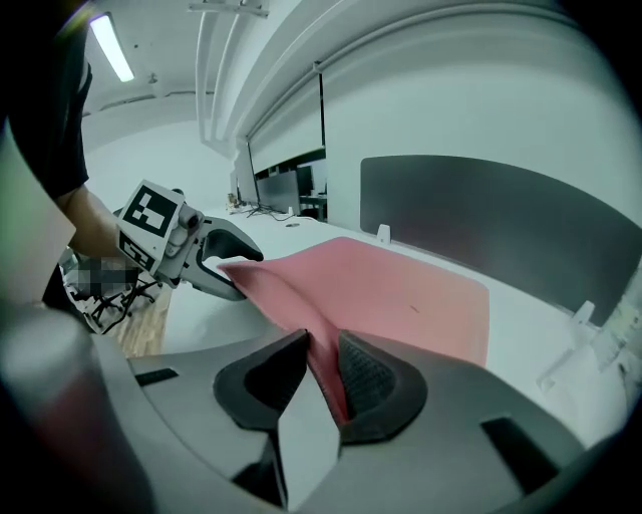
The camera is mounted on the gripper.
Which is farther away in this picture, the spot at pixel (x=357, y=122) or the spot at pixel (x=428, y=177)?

The spot at pixel (x=357, y=122) sits farther back.

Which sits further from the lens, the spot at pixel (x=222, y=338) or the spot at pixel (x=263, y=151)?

The spot at pixel (x=263, y=151) is more distant.

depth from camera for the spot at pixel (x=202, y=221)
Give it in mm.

185 mm.

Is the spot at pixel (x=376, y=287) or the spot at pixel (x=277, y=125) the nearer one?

The spot at pixel (x=376, y=287) is closer.

